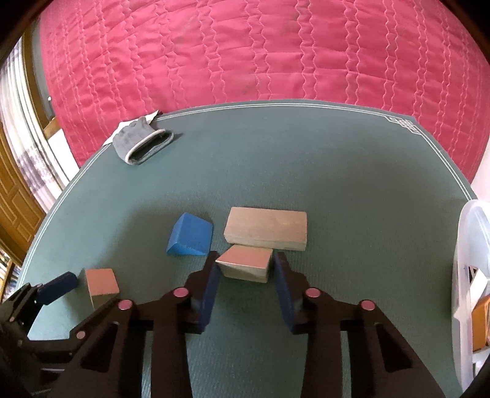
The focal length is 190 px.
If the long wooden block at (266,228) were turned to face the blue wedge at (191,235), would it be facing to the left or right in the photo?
left
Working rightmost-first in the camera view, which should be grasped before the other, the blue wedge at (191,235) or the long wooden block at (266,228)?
the long wooden block
